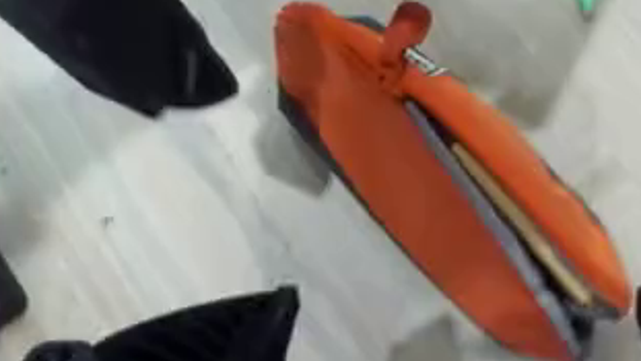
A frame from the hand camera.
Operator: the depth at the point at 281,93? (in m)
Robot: That's 0.439 metres.
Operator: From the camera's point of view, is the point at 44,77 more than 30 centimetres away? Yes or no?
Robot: yes
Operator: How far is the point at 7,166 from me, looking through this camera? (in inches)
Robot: It's roughly 20.0 inches from the lens.
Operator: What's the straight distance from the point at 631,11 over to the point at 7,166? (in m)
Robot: About 0.388 metres.
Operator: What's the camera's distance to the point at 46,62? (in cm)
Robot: I'd say 51.2 centimetres.
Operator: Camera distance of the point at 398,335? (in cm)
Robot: 42.9 centimetres.
